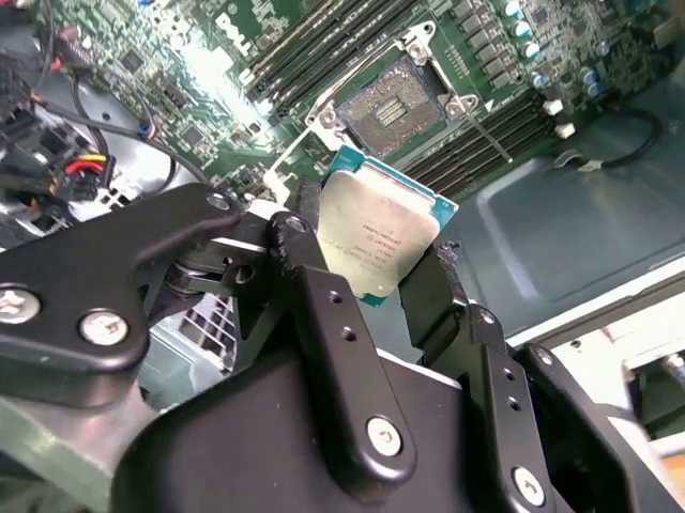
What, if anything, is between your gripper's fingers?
A computer processor chip
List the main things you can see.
Black gripper, processor, green motherboard, open socket, memory slots, cables, metal case
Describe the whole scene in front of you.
I'm looking down into an open computer case with a green circuit board along the top. My black gripper is holding a processor with a silvery metal top near an open socket. Rows of dark slots flank the socket, and cables and other parts are on the left.
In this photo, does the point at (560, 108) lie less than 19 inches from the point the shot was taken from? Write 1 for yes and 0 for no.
1
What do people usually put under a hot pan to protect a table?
A trivet or heat-proof mat
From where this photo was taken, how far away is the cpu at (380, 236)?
5.8 inches
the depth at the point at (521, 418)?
3.2 inches
